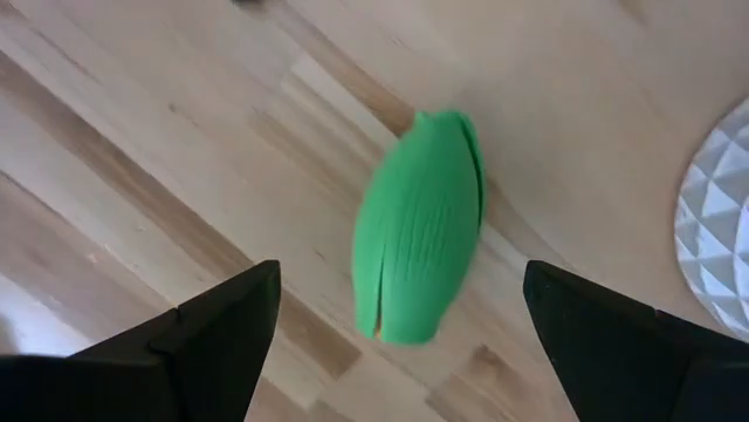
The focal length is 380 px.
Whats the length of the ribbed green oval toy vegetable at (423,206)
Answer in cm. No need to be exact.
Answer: Estimated 9 cm.
